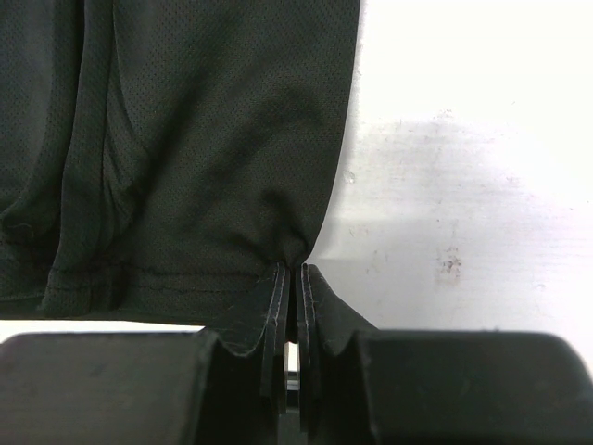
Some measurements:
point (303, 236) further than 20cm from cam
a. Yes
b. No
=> b
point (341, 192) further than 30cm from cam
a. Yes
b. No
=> b
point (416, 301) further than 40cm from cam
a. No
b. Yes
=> a
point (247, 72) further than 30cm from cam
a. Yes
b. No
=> b
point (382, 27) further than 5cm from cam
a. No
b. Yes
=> b
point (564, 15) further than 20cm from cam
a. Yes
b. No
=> b
